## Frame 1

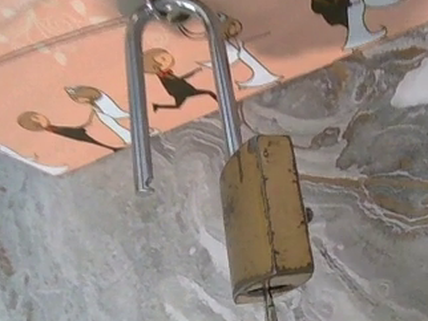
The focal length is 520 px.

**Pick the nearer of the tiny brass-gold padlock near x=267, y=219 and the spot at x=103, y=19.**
The tiny brass-gold padlock near x=267, y=219 is nearer.

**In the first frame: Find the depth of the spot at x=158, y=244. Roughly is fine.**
Its depth is about 18cm.

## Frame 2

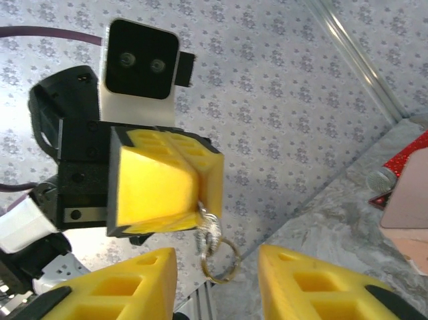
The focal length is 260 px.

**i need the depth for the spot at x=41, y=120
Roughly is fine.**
I'd say 20cm.

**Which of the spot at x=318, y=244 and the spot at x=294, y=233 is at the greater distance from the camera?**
It would be the spot at x=294, y=233.

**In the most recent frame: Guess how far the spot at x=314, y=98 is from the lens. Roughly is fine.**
Its depth is about 72cm.

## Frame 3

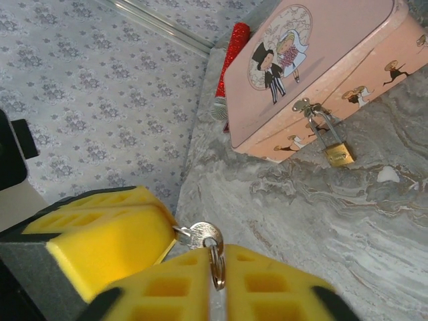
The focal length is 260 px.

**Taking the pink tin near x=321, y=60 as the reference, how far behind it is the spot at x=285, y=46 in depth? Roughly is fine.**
It's 6cm farther away.

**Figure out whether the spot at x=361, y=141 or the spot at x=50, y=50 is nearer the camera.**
The closer one is the spot at x=361, y=141.

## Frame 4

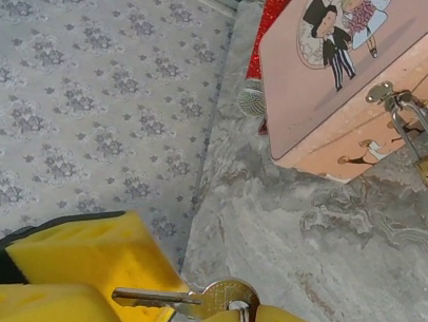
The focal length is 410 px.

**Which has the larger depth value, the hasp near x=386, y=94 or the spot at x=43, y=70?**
The spot at x=43, y=70 is more distant.

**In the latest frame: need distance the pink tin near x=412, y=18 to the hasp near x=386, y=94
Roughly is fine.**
Straight line: 5cm.

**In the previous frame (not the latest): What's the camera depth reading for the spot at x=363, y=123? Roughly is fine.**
31cm or so.

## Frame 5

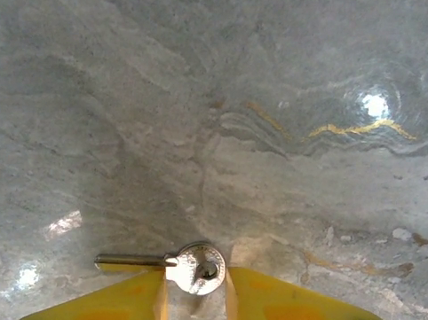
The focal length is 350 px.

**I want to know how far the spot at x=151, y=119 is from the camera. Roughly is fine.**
7cm, roughly.

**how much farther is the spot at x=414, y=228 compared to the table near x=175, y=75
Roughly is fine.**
by 3cm

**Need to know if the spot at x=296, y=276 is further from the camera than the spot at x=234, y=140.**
Yep.

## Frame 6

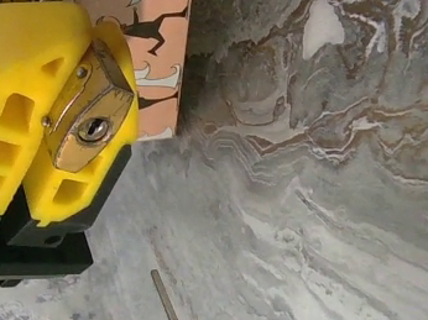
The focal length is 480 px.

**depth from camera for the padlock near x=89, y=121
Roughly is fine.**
The camera is 12cm from the padlock near x=89, y=121.

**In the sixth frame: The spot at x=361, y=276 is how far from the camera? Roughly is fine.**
Somewhere near 14cm.

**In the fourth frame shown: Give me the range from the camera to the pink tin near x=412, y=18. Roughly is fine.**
The pink tin near x=412, y=18 sits about 27cm away.

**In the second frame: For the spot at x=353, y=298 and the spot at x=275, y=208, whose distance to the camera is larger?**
That's the spot at x=275, y=208.

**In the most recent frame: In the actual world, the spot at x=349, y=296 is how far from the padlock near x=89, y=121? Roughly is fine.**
9cm

